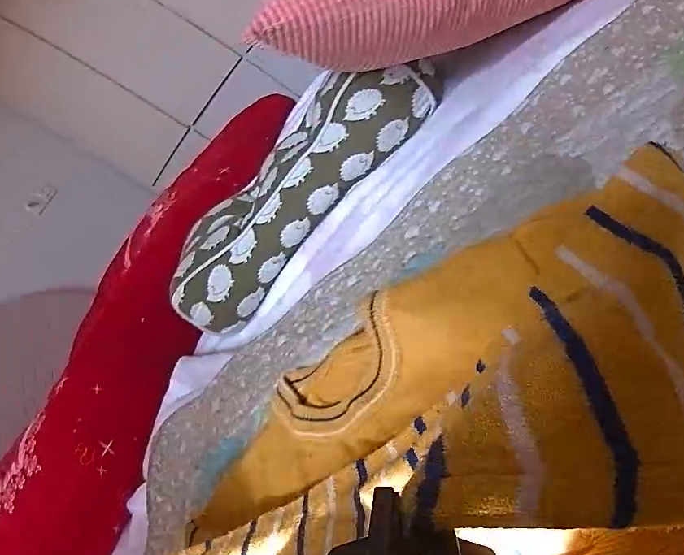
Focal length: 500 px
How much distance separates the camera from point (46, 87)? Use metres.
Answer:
I'd estimate 1.947 m.
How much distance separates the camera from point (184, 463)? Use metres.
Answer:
I'd estimate 0.532 m.
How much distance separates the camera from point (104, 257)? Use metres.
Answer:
I'd estimate 1.975 m.
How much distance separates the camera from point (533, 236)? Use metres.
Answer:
I'd estimate 0.217 m.
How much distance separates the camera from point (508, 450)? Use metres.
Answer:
I'd estimate 0.116 m.
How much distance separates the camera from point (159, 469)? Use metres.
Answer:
I'd estimate 0.574 m.
